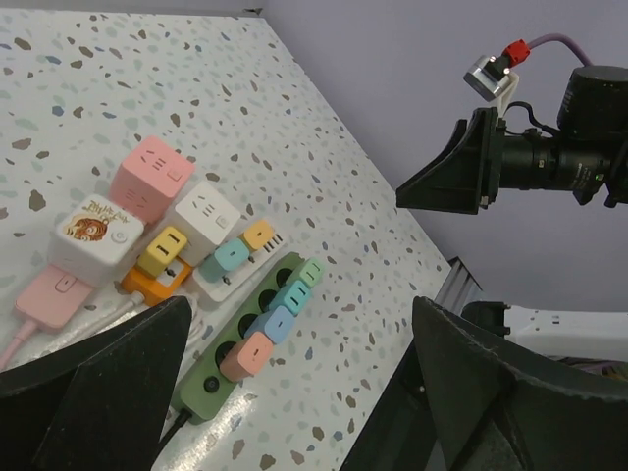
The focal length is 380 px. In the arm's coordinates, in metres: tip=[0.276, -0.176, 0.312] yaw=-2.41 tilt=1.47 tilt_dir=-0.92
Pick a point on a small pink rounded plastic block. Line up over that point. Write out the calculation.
Small pink rounded plastic block: pixel (149, 179)
Going straight down, the gripper lands at: (117, 416)
Gap right in the image ≈ -0.044 m, after correcting for the viewing angle (in raw pixels, the point is right of the landing spot)
Gap up in the image ≈ 0.204 m
Image right, in the arm's axes = (cos(yaw), sin(yaw)) = (cos(-2.41), sin(-2.41)) = (-0.744, -0.668)
Image up, in the arm's axes = (-sin(yaw), cos(yaw)) = (0.668, -0.744)
Move = gap right × image right + gap up × image up = -0.044 × (-0.744, -0.668) + 0.204 × (0.668, -0.744) = (0.169, -0.122) m
Target = tip + move = (0.276, -0.176) + (0.169, -0.122) = (0.445, -0.298) m
Distance to move = √(0.169² + (-0.122)²) = 0.208 m
Already lined up (within 0.02 m)? 0.208 ≥ 0.02, so no
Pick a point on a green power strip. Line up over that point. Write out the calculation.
Green power strip: pixel (203, 390)
Going straight down, the gripper lands at: (117, 416)
Gap right in the image ≈ 0.068 m
Gap up in the image ≈ 0.028 m
Image right, in the arm's axes = (cos(yaw), sin(yaw)) = (cos(-2.41), sin(-2.41)) = (-0.744, -0.668)
Image up, in the arm's axes = (-sin(yaw), cos(yaw)) = (0.668, -0.744)
Move = gap right × image right + gap up × image up = 0.068 × (-0.744, -0.668) + 0.028 × (0.668, -0.744) = (-0.032, -0.066) m
Target = tip + move = (0.276, -0.176) + (-0.032, -0.066) = (0.244, -0.242) m
Distance to move = √((-0.032)² + (-0.066)²) = 0.073 m
Already lined up (within 0.02 m)? 0.073 ≥ 0.02, so no
